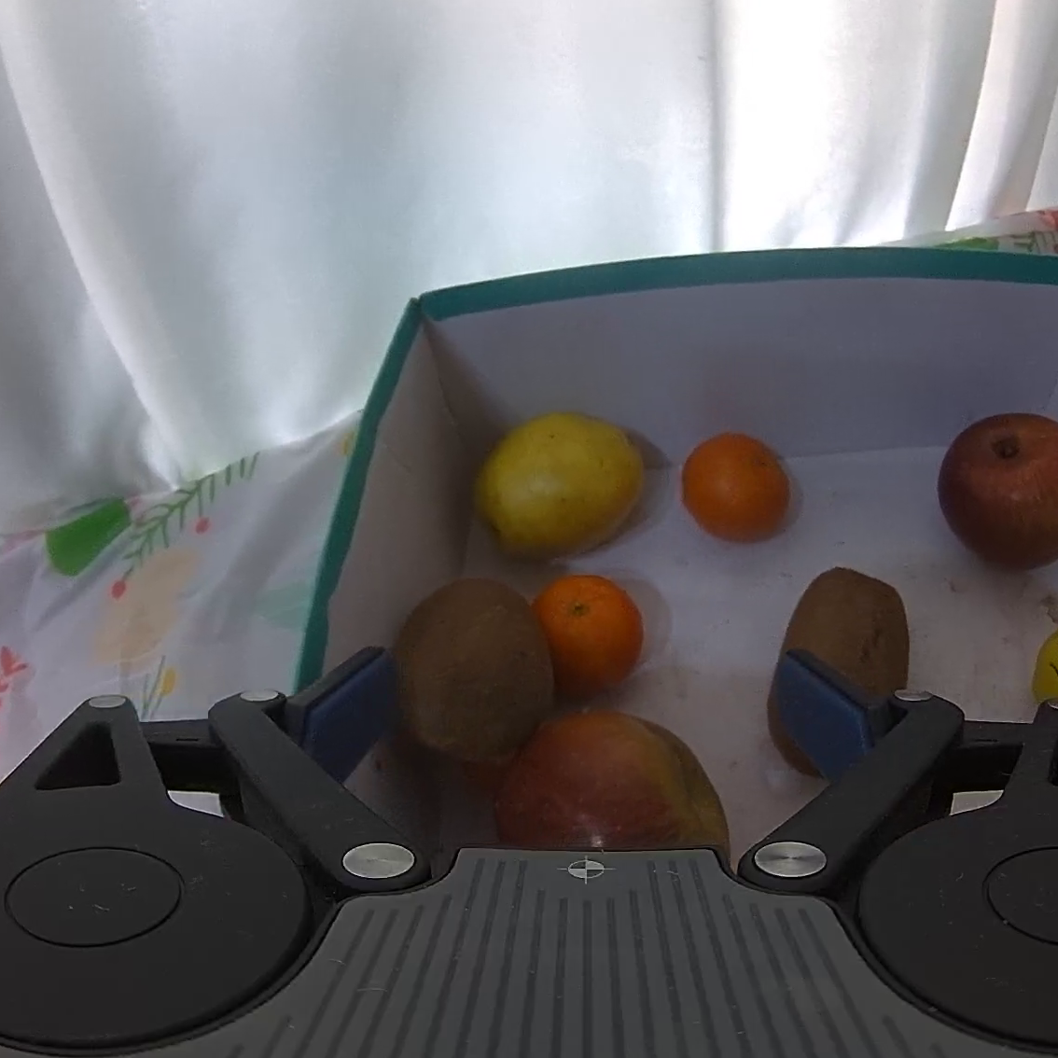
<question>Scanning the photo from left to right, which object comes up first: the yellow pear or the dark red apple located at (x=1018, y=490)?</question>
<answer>the yellow pear</answer>
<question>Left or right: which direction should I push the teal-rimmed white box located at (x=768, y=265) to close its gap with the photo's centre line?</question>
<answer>left</answer>
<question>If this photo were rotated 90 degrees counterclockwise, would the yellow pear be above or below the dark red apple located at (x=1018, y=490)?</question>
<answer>below</answer>
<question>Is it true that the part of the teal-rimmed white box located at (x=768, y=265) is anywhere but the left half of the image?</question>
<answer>yes</answer>
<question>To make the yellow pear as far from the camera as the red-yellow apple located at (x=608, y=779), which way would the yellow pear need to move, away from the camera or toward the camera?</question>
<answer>toward the camera</answer>
